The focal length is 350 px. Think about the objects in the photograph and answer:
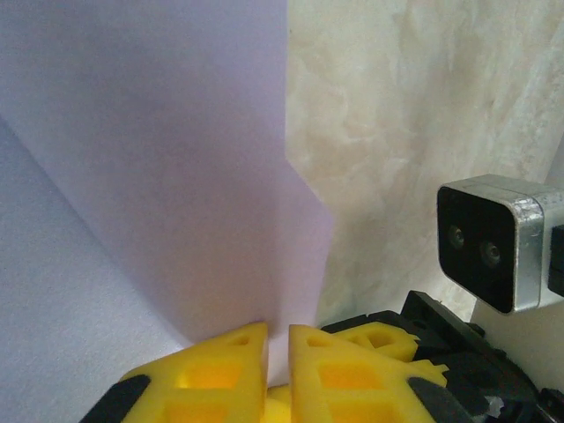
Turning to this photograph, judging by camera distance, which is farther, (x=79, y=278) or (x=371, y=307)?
(x=371, y=307)

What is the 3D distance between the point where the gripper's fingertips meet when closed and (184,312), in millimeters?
27

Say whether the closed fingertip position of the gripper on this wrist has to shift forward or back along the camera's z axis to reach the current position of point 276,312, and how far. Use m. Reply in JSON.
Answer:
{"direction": "forward", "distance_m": 0.031}

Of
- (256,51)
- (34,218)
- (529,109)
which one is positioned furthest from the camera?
(529,109)

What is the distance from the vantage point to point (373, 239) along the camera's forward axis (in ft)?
0.532

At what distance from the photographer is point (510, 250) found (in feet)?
0.365

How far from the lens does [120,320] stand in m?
0.082

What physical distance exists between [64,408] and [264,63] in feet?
0.312

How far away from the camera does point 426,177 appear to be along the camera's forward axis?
18.5 cm

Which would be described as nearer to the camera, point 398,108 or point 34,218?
point 34,218

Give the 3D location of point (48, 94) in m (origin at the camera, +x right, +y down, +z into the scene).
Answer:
(-0.039, -0.021, 0.059)

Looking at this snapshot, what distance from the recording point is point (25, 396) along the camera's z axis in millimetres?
71

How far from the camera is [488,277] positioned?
0.125 meters

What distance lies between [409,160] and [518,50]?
0.151m

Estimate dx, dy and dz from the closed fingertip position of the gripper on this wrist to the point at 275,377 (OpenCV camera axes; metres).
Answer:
(-0.001, 0.027, 0.036)

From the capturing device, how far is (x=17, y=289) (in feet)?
0.210

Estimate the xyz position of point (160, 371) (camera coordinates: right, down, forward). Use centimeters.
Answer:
(-2.2, 3.0, 6.5)

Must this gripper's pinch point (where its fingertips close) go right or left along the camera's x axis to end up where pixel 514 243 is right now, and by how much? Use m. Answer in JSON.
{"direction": "right", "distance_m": 0.075}

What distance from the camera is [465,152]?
0.218m

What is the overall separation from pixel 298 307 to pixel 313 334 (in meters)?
0.052

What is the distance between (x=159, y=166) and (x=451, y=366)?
11.5 cm

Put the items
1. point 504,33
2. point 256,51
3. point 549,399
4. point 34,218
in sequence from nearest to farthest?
1. point 34,218
2. point 256,51
3. point 549,399
4. point 504,33

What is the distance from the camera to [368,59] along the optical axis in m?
0.119

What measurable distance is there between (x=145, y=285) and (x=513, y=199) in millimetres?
113

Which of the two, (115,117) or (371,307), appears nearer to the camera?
(115,117)

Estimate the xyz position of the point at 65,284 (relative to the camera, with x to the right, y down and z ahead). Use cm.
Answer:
(-4.3, 1.4, 7.0)

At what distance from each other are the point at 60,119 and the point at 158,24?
1.04 inches
